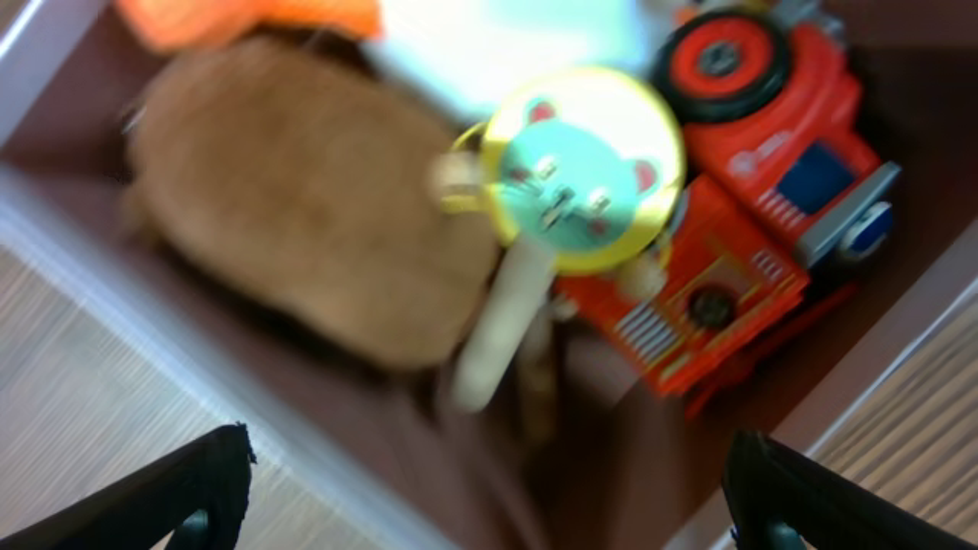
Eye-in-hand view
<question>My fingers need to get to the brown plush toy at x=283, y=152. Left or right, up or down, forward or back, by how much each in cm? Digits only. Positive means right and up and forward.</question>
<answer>[-4.3, +5.0, +3.5]</answer>
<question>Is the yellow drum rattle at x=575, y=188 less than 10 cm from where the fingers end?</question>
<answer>Yes</answer>
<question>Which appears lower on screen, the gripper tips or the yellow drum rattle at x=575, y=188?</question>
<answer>The gripper tips</answer>
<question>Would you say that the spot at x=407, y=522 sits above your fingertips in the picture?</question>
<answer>No</answer>
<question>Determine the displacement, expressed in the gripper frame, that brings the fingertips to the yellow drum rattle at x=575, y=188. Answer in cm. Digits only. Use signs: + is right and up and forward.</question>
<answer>[+2.2, +3.8, +4.8]</answer>
